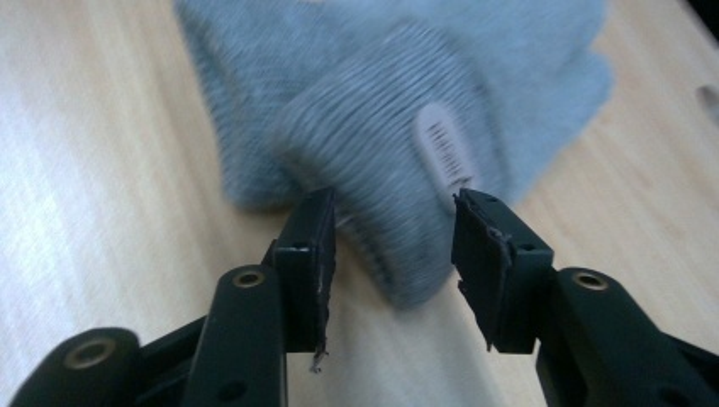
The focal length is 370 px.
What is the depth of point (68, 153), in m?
0.118
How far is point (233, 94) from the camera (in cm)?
11.4
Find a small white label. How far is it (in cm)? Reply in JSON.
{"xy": [443, 148], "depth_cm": 9.7}
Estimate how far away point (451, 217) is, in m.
0.102
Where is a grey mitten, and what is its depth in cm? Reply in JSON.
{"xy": [365, 124], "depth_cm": 9.0}
